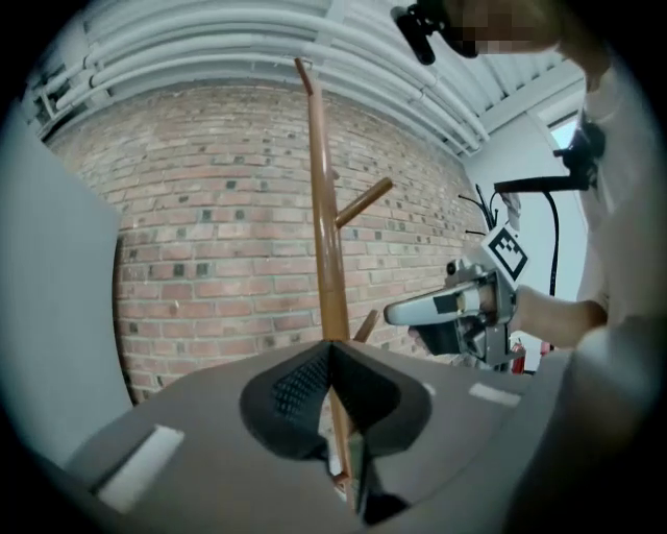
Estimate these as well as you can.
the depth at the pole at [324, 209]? The distance between the lens and the pole at [324, 209] is 19.1 cm.
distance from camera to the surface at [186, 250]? The camera sees the surface at [186, 250] at a depth of 38.0 cm.
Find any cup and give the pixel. I can't spot any cup.
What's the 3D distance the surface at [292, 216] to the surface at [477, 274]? The distance from the surface at [292, 216] to the surface at [477, 274] is 52.2 cm.
